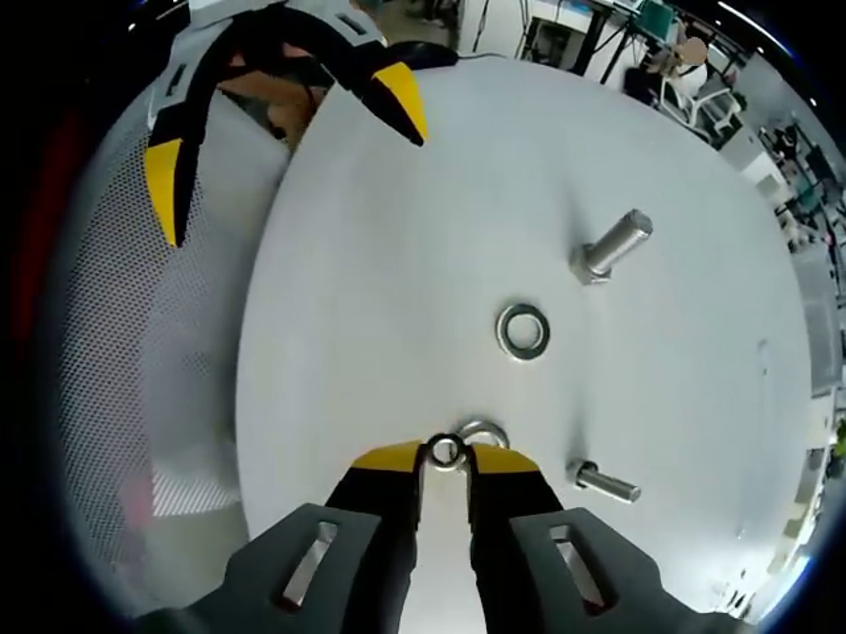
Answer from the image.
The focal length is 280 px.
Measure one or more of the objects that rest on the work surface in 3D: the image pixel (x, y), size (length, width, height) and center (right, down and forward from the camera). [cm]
1. silver metal bolt: [587, 474]; [1.6, 1.2, 5.7]; [9.9, 9.2, 11.2] cm
2. silver metal bolt: [592, 263]; [2.8, 2.4, 6.6]; [11.6, -4.1, 14.5] cm

